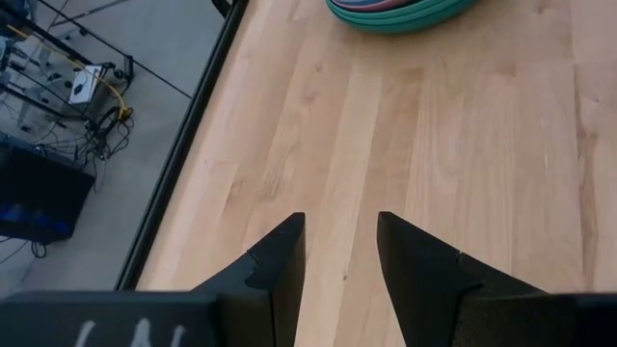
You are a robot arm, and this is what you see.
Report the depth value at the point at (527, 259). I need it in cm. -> Estimated at 25.2cm.
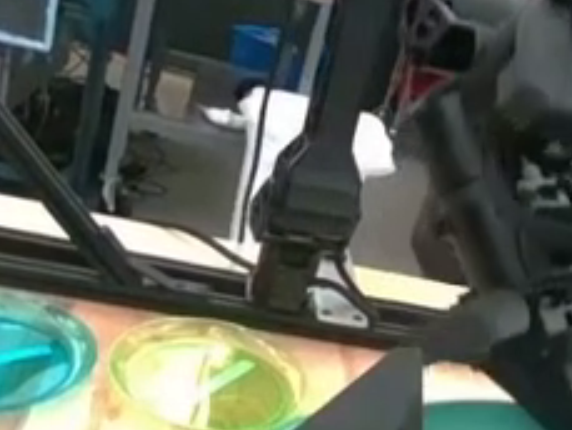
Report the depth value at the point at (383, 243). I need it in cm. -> Estimated at 317.0cm.
